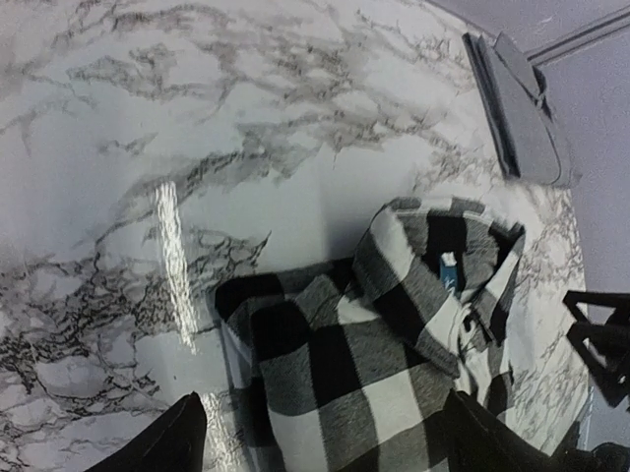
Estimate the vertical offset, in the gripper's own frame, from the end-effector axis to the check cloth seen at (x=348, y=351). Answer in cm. Down by 3.4 cm.
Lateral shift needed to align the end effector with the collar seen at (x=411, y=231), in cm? Right by 5.3 cm.
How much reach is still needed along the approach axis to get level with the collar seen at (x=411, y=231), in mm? 117 mm.
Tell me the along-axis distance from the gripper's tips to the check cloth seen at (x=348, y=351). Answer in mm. 65 mm.
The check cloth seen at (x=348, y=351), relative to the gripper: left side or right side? Right.
